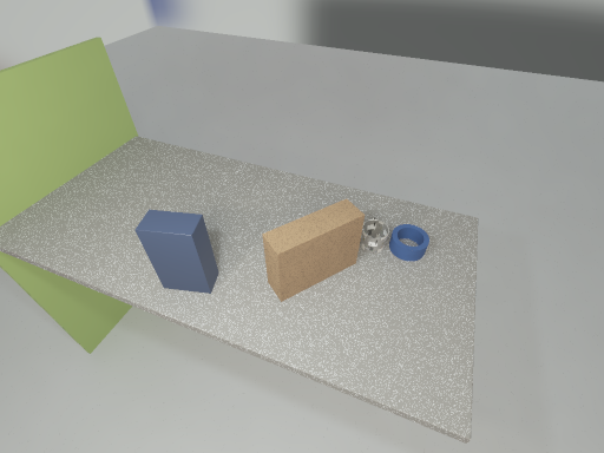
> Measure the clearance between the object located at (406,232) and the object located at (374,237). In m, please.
0.012
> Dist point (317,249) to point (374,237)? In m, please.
0.212
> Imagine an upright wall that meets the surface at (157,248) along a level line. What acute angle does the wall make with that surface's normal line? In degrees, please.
90
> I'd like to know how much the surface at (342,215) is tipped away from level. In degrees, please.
0
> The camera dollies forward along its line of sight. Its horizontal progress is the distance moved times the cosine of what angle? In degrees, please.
45
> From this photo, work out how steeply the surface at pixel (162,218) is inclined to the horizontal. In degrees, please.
0
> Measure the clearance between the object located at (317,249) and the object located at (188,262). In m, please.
0.142
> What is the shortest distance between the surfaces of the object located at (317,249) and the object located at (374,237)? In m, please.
0.047
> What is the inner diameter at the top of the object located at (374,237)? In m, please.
0.072
